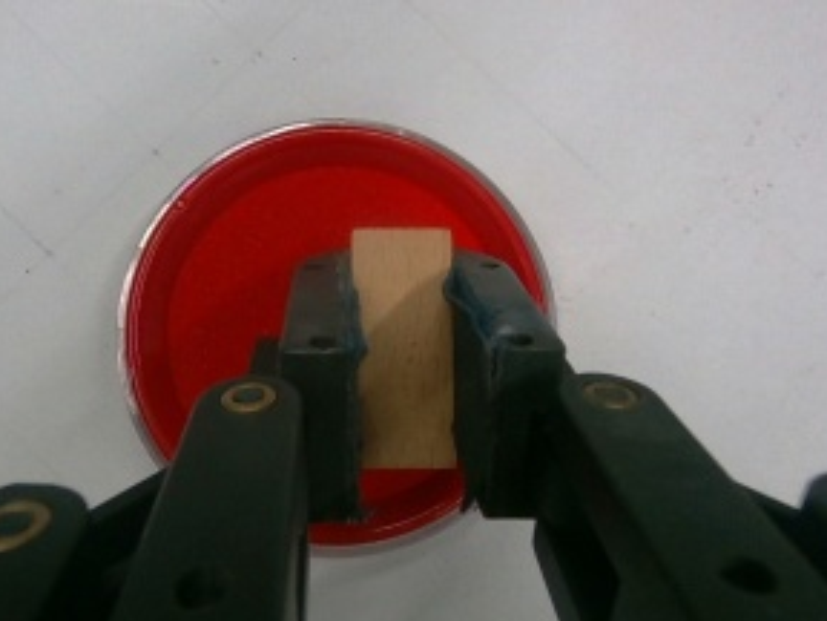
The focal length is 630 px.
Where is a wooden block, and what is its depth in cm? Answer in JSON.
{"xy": [400, 257], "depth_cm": 10.0}
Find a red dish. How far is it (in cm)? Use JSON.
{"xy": [325, 179], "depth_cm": 11.5}
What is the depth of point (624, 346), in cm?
12.7
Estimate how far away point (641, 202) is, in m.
0.130
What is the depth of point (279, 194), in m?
0.115
